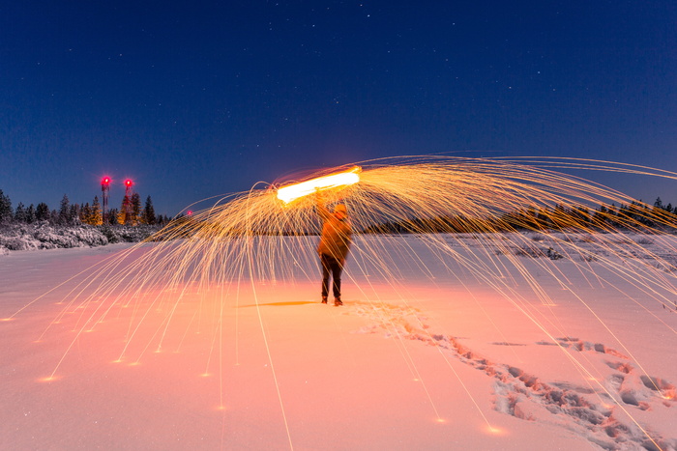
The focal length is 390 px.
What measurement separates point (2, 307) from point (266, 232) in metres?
3.32

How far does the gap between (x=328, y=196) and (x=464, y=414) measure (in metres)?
3.01

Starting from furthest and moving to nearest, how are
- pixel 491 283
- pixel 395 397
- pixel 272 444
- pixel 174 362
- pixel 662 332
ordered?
pixel 491 283
pixel 662 332
pixel 174 362
pixel 395 397
pixel 272 444

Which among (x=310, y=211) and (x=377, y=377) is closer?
(x=377, y=377)

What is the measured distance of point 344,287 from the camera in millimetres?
7246

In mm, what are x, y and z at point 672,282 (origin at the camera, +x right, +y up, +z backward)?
(6543, -1117, -7668)

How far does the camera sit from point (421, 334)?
3689mm

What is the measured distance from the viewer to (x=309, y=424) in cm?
197

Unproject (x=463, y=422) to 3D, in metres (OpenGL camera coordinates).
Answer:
(0.64, -1.01, -2.00)

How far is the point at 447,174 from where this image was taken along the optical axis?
369cm

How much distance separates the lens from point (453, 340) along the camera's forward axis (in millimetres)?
3506

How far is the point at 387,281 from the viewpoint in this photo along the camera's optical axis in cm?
814

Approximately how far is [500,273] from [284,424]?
906 cm

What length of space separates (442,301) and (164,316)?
3.58 m

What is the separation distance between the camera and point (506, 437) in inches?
73.2

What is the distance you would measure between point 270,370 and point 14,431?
1366mm

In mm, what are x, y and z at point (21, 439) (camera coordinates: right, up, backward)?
(-1444, -979, -1785)

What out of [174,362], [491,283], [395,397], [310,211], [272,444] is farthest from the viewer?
[491,283]

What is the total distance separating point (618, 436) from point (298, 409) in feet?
5.22

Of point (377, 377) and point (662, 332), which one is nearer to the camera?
point (377, 377)

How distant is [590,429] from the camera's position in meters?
1.98

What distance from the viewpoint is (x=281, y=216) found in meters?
5.21
